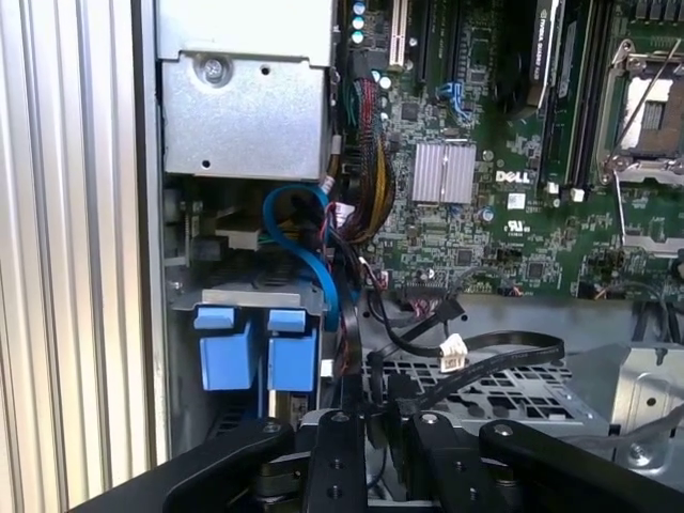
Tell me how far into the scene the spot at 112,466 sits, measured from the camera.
about 37.4cm
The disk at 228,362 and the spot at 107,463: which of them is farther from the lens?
the spot at 107,463
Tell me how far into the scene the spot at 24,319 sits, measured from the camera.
about 34.6cm
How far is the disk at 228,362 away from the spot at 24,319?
about 25.9cm
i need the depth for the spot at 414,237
about 32.3cm
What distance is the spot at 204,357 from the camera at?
about 19.3cm
